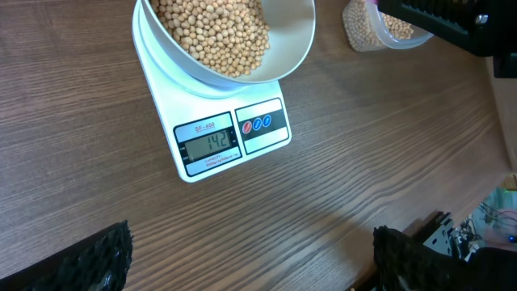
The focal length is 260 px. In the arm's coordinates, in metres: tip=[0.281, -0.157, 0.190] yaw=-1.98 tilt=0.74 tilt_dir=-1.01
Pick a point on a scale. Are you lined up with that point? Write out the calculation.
Scale: pixel (224, 124)
Spot straight below the gripper: (167, 200)
Gap right in the image ≈ 0.053 m
Gap up in the image ≈ 0.084 m
Image right, in the arm's axes = (cos(yaw), sin(yaw)) = (cos(-1.98), sin(-1.98)) = (-0.398, -0.917)
Image up, in the arm's axes = (-sin(yaw), cos(yaw)) = (0.917, -0.398)
Move = gap right × image right + gap up × image up = 0.053 × (-0.398, -0.917) + 0.084 × (0.917, -0.398) = (0.056, -0.082) m
Target = tip + move = (0.281, -0.157) + (0.056, -0.082) = (0.337, -0.239) m
Distance to move = √(0.056² + (-0.082)²) = 0.099 m
Lined up (within 0.02 m)? 0.099 ≥ 0.02, so no
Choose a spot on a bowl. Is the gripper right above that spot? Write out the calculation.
Bowl: pixel (289, 14)
Spot straight below the gripper: (167, 200)
Gap right in the image ≈ 0.104 m
Gap up in the image ≈ 0.201 m
Image right, in the arm's axes = (cos(yaw), sin(yaw)) = (cos(-1.98), sin(-1.98)) = (-0.398, -0.917)
Image up, in the arm's axes = (-sin(yaw), cos(yaw)) = (0.917, -0.398)
Move = gap right × image right + gap up × image up = 0.104 × (-0.398, -0.917) + 0.201 × (0.917, -0.398) = (0.143, -0.175) m
Target = tip + move = (0.281, -0.157) + (0.143, -0.175) = (0.424, -0.332) m
Distance to move = √(0.143² + (-0.175)²) = 0.226 m
Lined up (within 0.02 m)? 0.226 ≥ 0.02, so no
